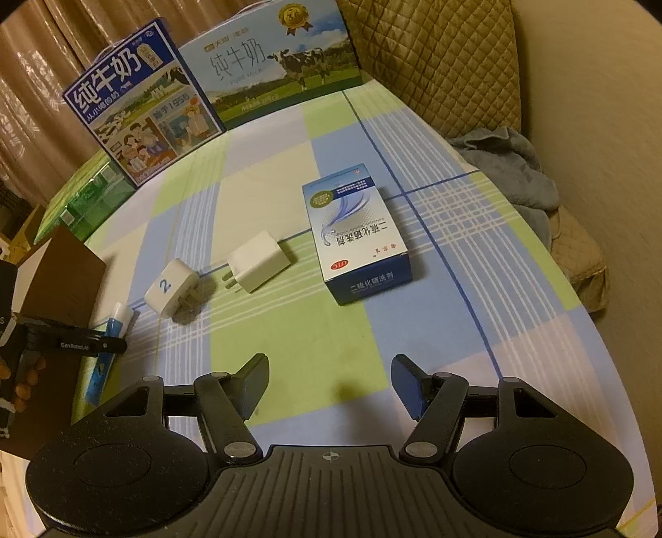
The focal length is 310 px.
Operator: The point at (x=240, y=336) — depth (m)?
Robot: About 0.270 metres
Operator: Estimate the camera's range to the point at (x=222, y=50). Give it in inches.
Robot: About 15.1 inches
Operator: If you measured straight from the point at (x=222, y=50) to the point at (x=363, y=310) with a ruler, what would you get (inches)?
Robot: About 19.0 inches
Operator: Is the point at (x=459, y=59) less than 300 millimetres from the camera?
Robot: Nope
